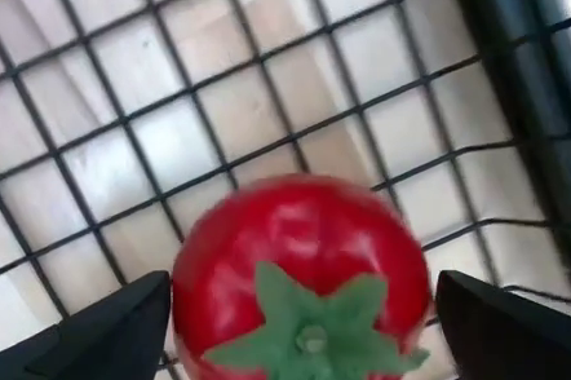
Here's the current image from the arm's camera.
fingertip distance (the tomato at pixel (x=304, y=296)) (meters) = 0.020
